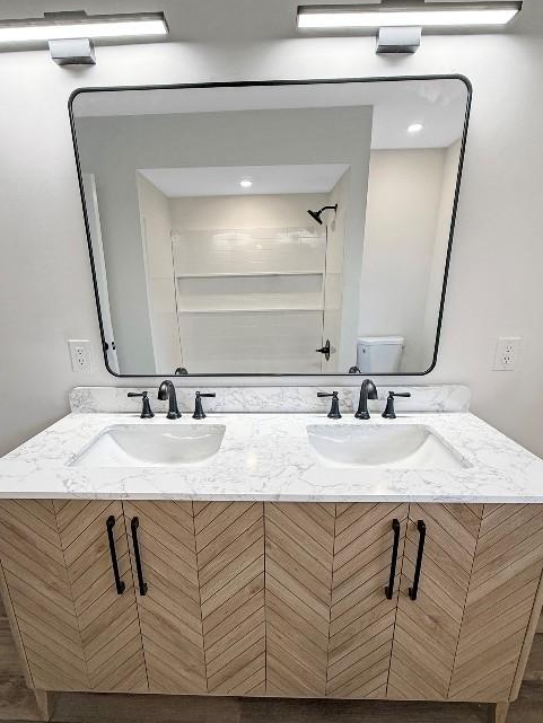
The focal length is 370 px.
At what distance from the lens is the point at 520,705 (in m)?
1.23

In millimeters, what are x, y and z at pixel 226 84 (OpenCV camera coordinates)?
(-155, -930, 1287)

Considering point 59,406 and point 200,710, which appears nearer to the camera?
point 200,710

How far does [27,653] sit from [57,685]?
0.49 ft

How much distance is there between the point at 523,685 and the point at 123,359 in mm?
1951

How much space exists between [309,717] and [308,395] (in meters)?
1.11

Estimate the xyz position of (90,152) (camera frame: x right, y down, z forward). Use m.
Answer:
(-0.65, -0.75, 1.34)

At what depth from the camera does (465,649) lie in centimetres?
105

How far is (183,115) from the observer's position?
1.32 m

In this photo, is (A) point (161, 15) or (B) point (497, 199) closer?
(A) point (161, 15)

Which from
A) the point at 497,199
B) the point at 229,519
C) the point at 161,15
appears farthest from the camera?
the point at 497,199

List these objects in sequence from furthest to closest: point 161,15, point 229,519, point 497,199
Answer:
point 497,199, point 161,15, point 229,519

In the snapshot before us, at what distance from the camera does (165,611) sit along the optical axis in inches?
41.0

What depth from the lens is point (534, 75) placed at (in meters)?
1.28

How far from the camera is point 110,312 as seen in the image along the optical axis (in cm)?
146

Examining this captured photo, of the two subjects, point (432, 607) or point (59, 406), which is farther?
point (59, 406)

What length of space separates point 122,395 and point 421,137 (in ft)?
4.81

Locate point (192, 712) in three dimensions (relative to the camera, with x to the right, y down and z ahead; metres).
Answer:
(-0.27, 1.22, 1.19)

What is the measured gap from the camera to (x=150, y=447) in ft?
4.53

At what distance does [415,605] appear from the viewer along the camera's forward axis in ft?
3.35

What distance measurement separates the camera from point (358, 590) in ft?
3.32

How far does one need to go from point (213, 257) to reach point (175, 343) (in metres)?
0.37

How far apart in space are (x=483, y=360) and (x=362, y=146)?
3.02 feet
